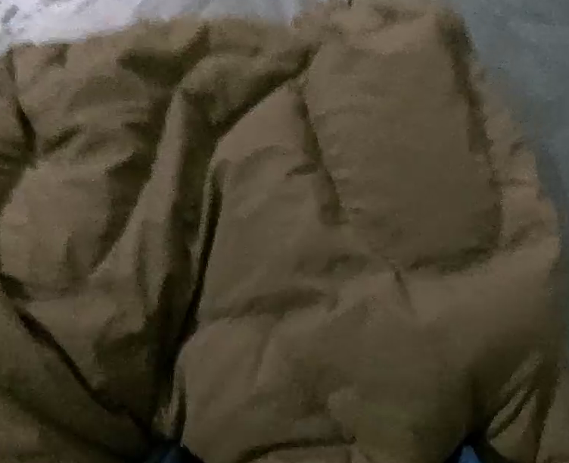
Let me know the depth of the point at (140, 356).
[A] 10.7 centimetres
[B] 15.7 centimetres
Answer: [A] 10.7 centimetres
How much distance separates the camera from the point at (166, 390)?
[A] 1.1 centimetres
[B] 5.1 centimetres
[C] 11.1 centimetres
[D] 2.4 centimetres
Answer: [C] 11.1 centimetres
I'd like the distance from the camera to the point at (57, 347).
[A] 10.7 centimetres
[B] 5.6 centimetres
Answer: [A] 10.7 centimetres
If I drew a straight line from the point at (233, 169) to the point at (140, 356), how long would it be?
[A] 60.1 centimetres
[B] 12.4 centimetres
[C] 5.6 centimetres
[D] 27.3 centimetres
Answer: [C] 5.6 centimetres
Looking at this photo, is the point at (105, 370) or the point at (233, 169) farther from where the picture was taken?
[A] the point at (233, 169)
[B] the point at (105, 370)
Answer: [A] the point at (233, 169)
